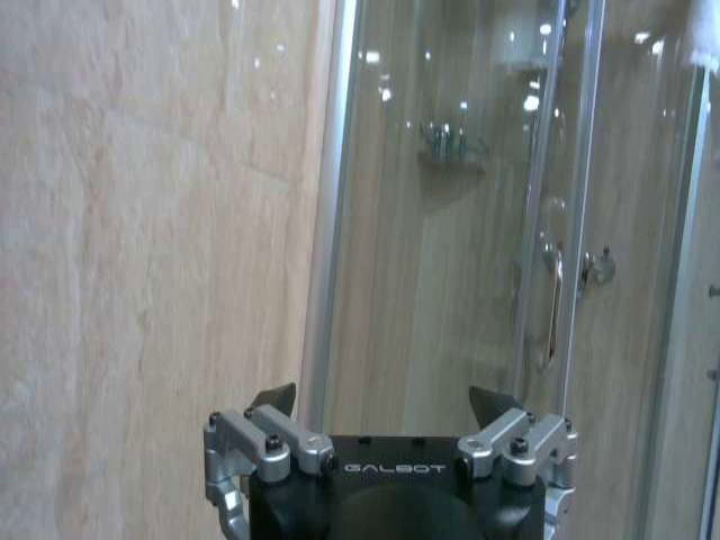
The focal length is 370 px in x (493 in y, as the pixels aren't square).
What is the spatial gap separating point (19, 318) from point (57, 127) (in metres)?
0.124

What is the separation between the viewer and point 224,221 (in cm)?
48.9

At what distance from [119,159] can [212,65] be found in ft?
0.495

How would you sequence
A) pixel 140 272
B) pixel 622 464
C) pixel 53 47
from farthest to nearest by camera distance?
pixel 622 464 > pixel 140 272 > pixel 53 47

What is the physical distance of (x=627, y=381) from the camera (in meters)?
1.253

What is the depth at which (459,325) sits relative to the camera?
63.6 cm

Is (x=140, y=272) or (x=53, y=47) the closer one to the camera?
(x=53, y=47)

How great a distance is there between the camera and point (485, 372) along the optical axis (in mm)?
619

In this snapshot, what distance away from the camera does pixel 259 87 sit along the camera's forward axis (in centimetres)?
52.7

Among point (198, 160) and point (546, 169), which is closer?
point (198, 160)

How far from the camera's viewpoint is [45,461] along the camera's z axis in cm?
31.9

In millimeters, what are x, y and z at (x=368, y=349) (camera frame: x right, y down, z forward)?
(-5, 112, 693)

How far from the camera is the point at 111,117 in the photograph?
0.344 meters

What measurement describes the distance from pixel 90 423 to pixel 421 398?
1.581 ft

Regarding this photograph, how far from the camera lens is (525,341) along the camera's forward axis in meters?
0.597

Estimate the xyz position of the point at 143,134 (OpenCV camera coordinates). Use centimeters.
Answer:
(-23.8, -10.7, 37.5)

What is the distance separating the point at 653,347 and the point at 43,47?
155.0 cm

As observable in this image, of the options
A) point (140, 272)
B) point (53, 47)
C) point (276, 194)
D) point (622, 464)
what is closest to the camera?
point (53, 47)

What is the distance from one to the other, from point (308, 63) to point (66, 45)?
38.9cm

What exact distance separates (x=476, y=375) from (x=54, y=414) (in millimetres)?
559

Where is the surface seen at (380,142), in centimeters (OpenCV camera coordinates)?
(1.9, -18.5, 69.8)

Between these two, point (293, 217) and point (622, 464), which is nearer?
point (293, 217)

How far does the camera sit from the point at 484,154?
0.630 meters
